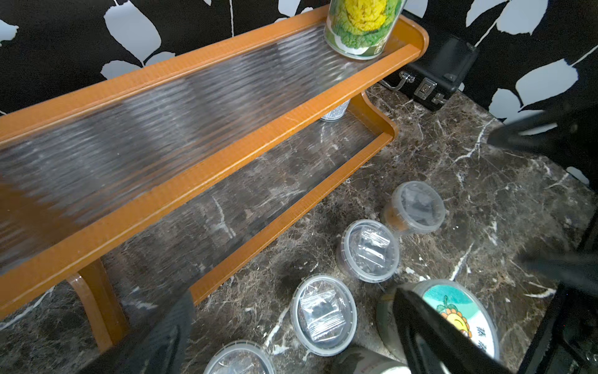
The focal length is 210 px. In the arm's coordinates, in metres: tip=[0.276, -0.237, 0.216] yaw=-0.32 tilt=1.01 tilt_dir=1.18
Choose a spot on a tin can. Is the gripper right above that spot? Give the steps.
Tin can: pixel (360, 21)
Spot straight below the gripper: (275, 309)
Gap right in the picture ≈ 0.073 m
Gap up in the picture ≈ 0.255 m
Picture right, in the arm's axes = (cos(yaw), sin(yaw)) = (cos(-0.32), sin(-0.32)) = (0.949, -0.315)
Picture up, in the arm's axes = (-sin(yaw), cos(yaw)) = (0.315, 0.949)
Move = gap right × picture right + gap up × picture up = 0.073 × (0.949, -0.315) + 0.255 × (0.315, 0.949) = (0.150, 0.219) m
Target = tip + move = (0.276, -0.237) + (0.150, 0.219) = (0.426, -0.018) m
Length of the move = √(0.150² + 0.219²) = 0.265 m
Lined up (within 0.02 m)? 0.265 ≥ 0.02, so no
